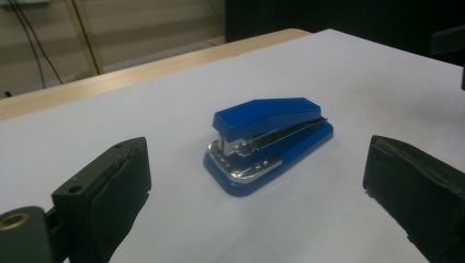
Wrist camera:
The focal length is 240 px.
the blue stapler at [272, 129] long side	4.6 in.
